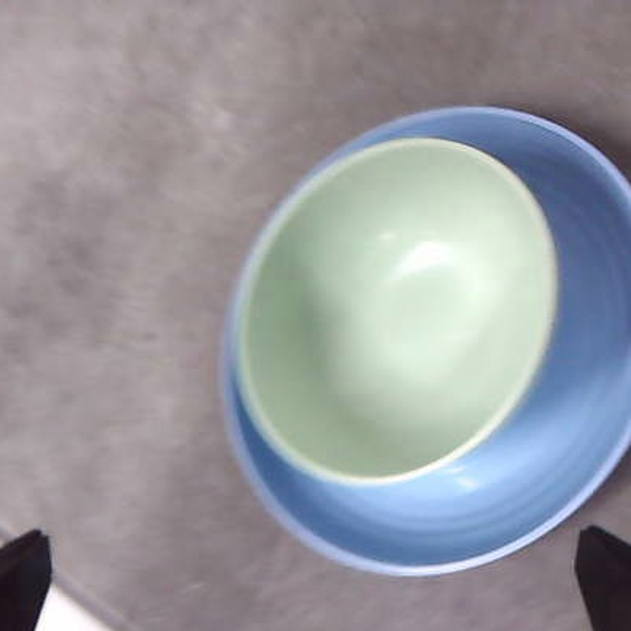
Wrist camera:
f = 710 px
**The green bowl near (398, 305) within 0.4 meters of the fingers' ends?
A: Yes
B: No**
A: Yes

**Is the blue plate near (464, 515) to your left, gripper-wise?
A: Yes
B: No**
B: No

**Report the distance the blue plate lies ahead of the fingertips along the gripper's heading.
A: 0.088 meters
B: 0.265 meters
C: 0.153 meters**
C: 0.153 meters

